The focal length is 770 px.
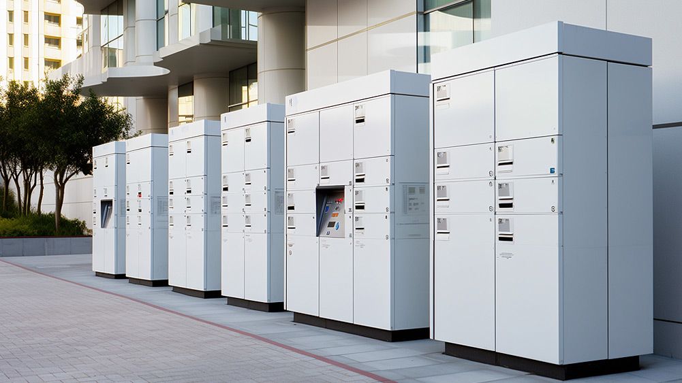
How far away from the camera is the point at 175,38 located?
31.4 m

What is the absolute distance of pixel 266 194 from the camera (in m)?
12.9

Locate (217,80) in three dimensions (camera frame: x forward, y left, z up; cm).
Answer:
(2973, 480, 430)

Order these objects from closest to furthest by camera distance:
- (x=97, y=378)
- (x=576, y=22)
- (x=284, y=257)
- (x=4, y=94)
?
(x=97, y=378)
(x=576, y=22)
(x=284, y=257)
(x=4, y=94)

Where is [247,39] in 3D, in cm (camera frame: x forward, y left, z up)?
(2489, 303, 493)

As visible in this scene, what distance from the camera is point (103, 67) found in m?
40.2

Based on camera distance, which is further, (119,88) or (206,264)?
(119,88)

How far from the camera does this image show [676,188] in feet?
29.1

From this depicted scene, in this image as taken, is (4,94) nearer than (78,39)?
Yes

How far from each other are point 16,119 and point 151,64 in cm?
596

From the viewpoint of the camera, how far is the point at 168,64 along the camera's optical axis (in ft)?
93.5

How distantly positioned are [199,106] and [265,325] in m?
19.8

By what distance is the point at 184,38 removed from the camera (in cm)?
2747

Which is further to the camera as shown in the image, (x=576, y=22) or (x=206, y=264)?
(x=206, y=264)

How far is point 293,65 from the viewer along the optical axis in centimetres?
2159

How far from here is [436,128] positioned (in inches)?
352

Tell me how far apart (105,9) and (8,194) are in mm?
13169

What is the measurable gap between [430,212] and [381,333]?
6.48ft

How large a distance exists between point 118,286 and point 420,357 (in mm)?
11064

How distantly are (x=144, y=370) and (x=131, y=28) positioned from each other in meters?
31.6

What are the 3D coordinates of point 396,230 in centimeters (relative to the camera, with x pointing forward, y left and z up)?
(986, -72, -51)

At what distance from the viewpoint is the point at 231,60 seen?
27.5 m

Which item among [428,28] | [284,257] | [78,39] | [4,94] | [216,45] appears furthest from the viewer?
[78,39]
